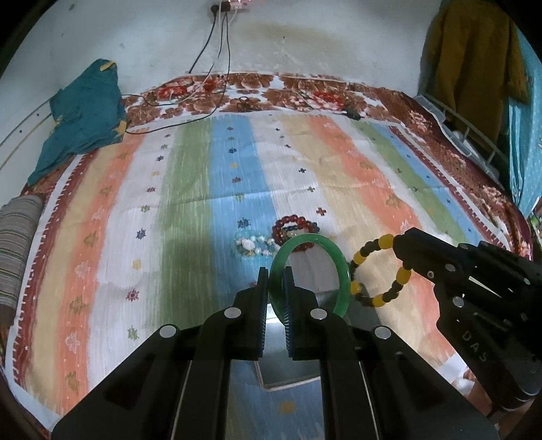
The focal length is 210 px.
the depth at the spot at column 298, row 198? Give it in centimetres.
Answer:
Depth: 39.3 centimetres.
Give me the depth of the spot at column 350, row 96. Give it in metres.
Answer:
Its depth is about 0.788 metres.
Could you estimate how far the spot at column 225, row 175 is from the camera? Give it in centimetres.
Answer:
The camera is 42.4 centimetres from the spot at column 225, row 175.
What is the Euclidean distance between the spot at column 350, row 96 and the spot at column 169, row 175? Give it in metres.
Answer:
Around 0.846 metres, point to point.
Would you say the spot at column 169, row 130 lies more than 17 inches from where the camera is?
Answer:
yep
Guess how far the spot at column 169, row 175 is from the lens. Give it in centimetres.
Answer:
Around 41.1 centimetres.
